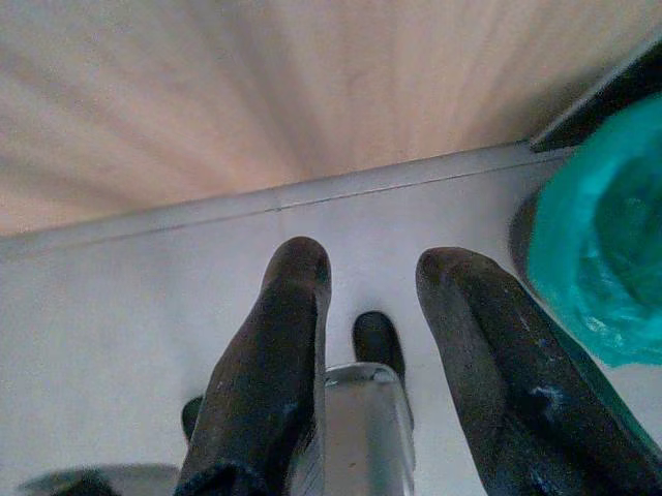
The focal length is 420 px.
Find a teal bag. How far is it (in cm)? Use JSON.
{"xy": [596, 240], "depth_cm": 39.1}
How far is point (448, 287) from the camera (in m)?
0.08
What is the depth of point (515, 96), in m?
0.46
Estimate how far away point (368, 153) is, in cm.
56.3
